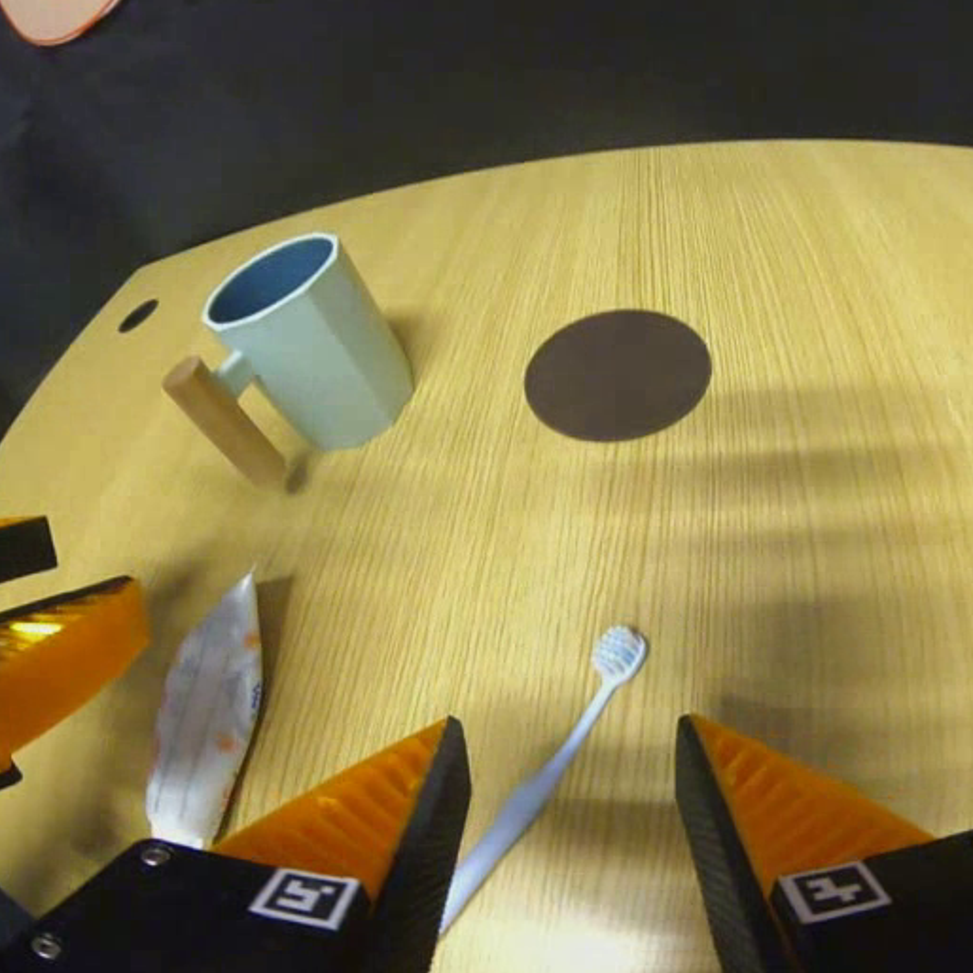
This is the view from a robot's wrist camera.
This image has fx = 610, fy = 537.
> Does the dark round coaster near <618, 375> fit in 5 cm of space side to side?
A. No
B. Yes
A. No
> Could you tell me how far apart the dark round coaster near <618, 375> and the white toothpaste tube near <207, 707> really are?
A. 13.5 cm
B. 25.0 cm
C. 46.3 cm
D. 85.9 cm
B. 25.0 cm
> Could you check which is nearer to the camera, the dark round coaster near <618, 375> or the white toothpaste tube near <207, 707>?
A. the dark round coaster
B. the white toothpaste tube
B. the white toothpaste tube
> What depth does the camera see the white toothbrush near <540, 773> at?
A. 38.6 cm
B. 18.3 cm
B. 18.3 cm
